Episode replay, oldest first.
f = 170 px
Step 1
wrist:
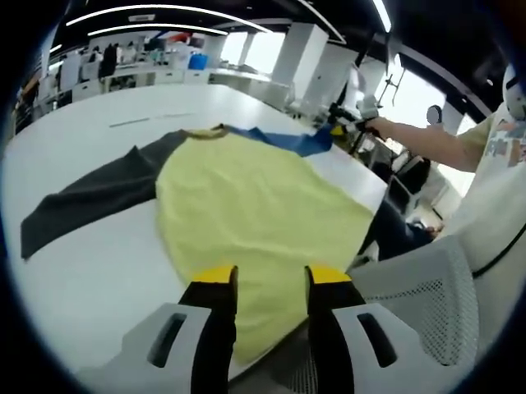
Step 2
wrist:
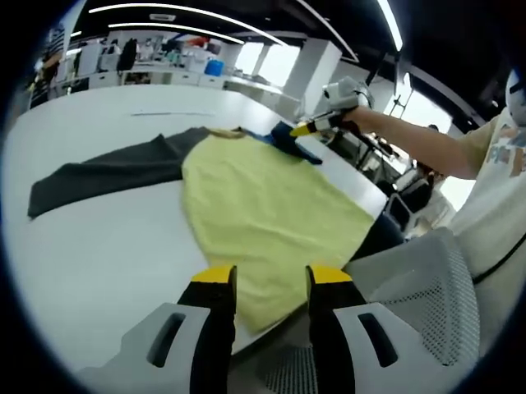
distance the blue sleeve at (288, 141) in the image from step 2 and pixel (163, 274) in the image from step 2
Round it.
Approx. 15 in.

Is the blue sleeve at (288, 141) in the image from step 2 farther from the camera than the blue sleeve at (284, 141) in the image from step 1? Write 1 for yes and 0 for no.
0

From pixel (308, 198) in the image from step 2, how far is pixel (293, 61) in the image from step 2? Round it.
Approx. 209 in.

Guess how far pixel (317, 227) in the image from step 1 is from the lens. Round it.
Approx. 10 in.

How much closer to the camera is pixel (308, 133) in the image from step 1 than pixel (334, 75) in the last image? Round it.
122 in.

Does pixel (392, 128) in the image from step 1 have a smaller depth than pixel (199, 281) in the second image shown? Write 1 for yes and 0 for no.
0

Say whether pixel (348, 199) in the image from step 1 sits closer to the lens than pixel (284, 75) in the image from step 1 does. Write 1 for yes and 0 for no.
1

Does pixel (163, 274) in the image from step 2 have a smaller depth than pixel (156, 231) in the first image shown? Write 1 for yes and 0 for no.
1

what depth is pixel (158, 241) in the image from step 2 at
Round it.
Approx. 6 in.

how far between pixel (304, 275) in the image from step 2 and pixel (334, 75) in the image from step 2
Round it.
Approx. 204 in.

